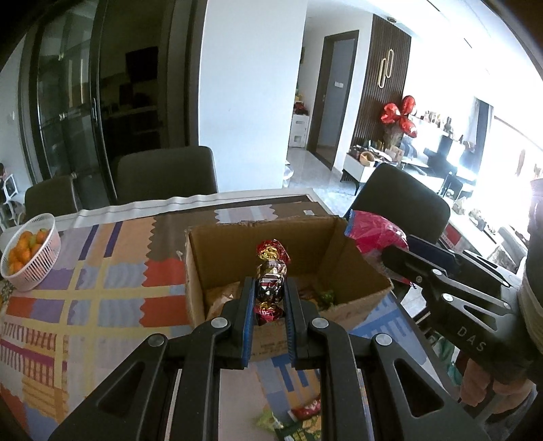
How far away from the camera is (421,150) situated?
9.064ft

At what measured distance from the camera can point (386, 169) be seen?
72.0 cm

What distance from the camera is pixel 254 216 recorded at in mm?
554

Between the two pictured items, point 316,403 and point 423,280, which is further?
point 316,403

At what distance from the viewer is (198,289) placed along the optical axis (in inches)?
10.72

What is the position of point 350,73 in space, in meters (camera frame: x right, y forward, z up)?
(1.035, 1.938, 2.001)

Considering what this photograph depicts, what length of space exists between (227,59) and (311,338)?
133.8 cm

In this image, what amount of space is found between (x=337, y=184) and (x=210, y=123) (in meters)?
1.87

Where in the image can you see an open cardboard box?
(267, 234)

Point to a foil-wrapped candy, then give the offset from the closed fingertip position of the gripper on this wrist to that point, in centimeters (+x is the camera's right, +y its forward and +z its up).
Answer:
(272, 271), offset (0.2, -1.1, 1.1)

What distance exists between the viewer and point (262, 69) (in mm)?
982

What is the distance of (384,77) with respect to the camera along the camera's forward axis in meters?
1.66

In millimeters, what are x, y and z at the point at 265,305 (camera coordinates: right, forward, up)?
(-2, 111, -42)

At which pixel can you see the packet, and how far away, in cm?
[373,234], 14.1 cm

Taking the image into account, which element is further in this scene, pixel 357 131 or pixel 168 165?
pixel 357 131

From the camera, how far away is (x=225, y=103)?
1.07 metres

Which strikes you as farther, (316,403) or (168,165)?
(168,165)

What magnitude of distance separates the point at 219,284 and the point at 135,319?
0.17 meters

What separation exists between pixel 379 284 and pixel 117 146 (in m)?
3.67

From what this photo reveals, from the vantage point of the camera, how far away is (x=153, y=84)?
7.316 ft
